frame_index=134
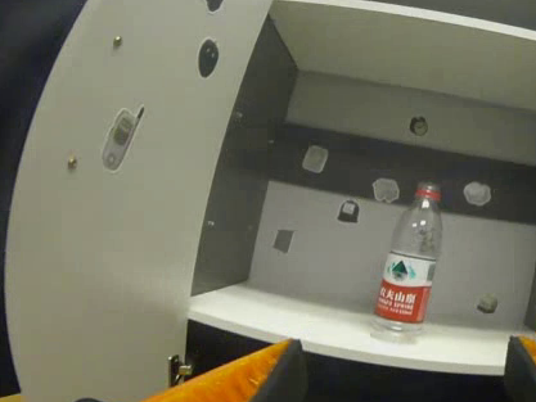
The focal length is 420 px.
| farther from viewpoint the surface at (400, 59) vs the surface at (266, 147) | The surface at (266, 147). |
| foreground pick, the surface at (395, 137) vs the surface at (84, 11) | The surface at (84, 11). |
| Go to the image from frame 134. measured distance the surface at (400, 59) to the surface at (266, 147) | 11 inches. |
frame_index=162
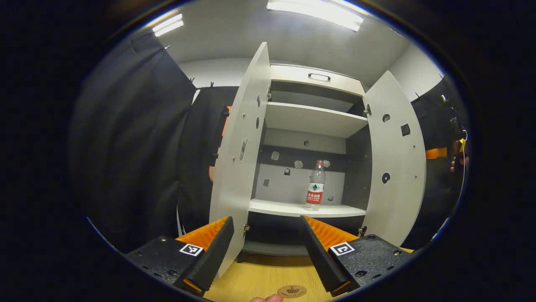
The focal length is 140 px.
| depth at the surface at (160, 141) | 26 inches. |
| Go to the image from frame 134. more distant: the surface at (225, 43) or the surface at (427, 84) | The surface at (427, 84). |
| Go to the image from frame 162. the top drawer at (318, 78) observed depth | 21 inches. |
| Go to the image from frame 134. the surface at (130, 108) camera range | 12 inches. |
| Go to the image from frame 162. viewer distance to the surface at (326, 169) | 27 inches. |
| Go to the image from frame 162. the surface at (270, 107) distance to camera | 21 inches. |
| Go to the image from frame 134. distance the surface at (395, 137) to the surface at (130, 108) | 19 inches. |
